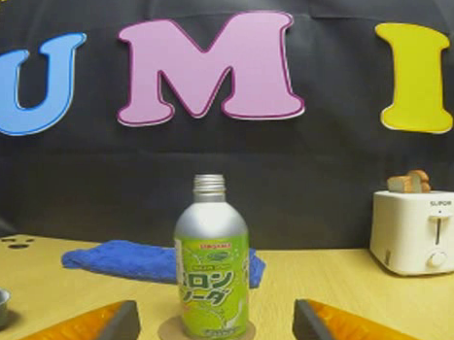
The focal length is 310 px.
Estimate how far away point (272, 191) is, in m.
0.62
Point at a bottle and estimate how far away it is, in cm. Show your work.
Location: (213, 268)
Edges: (176, 262), (250, 256)
Apparent span = sqrt((250 - 176)^2 + (262 - 256)^2) = 74 px
Real span: about 6.6 cm
Distance from the camera = focal length * real span / apparent span = 310 * 6.6 / 74 = 27.6 cm
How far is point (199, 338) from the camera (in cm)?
27.3
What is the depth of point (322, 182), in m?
0.60
